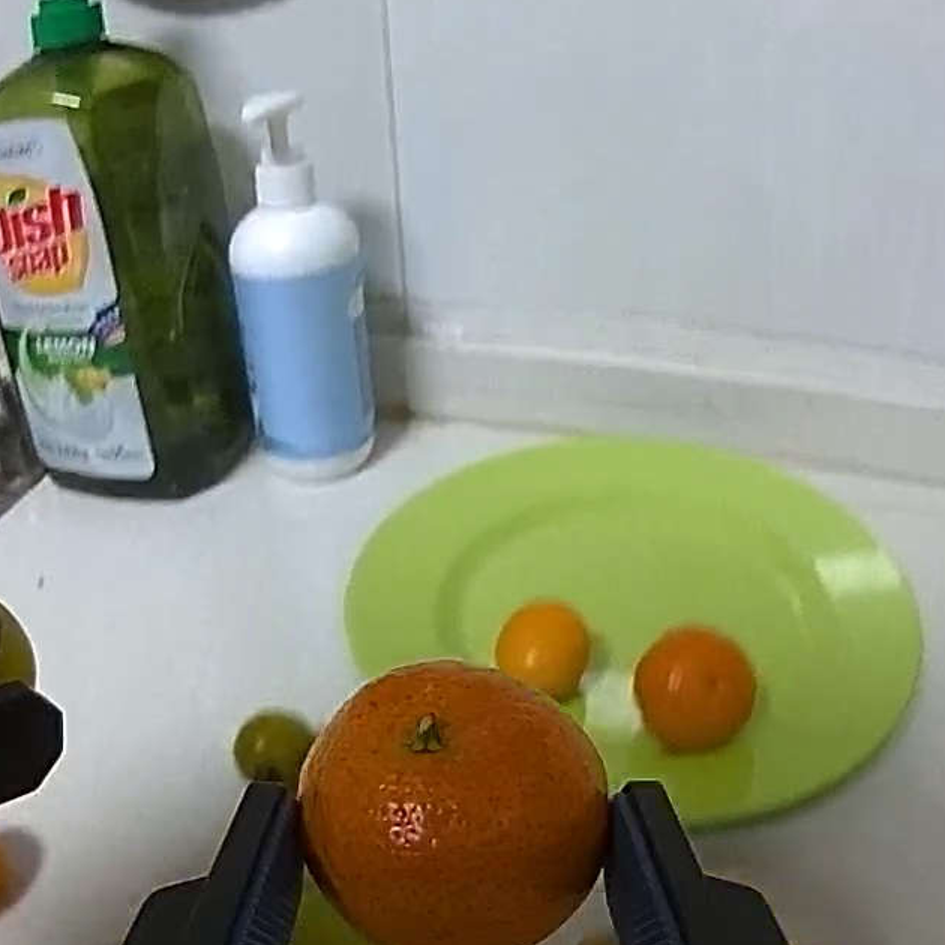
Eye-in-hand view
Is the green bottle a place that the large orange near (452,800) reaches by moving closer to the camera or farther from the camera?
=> Farther.
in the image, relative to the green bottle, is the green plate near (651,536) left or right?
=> Right.
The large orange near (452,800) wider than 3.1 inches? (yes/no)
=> No.
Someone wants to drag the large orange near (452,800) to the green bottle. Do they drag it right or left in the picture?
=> Left.
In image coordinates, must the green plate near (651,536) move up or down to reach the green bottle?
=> Up.
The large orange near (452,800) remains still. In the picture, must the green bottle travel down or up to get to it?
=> Down.
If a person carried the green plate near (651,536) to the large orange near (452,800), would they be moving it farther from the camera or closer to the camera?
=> Closer.
